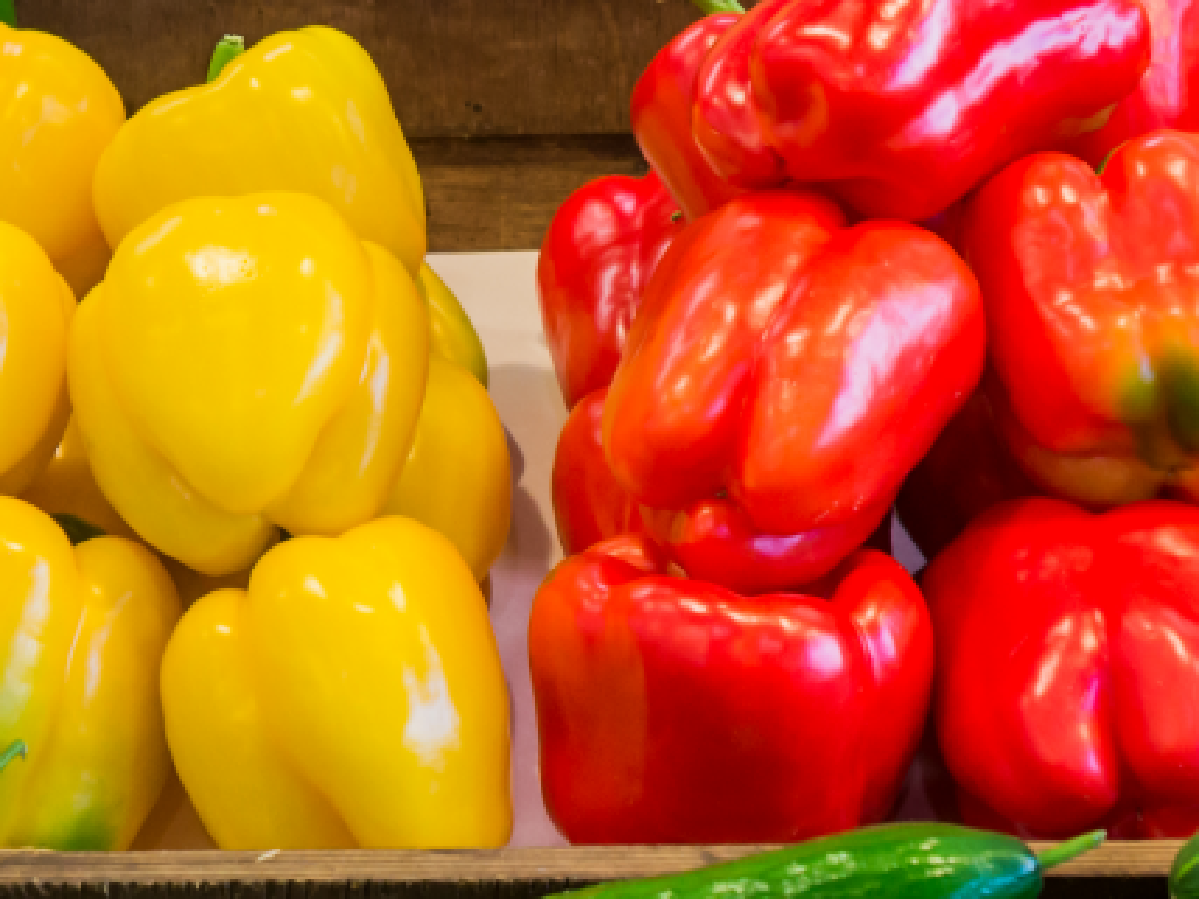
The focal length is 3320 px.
In this image, is the yellow bell pepper at [247, 379] narrower than 50 mm? (yes/no)
=> No.
What distance separates the red bell pepper at [911, 43] from the camera?
=> Roughly 780 mm from the viewpoint.
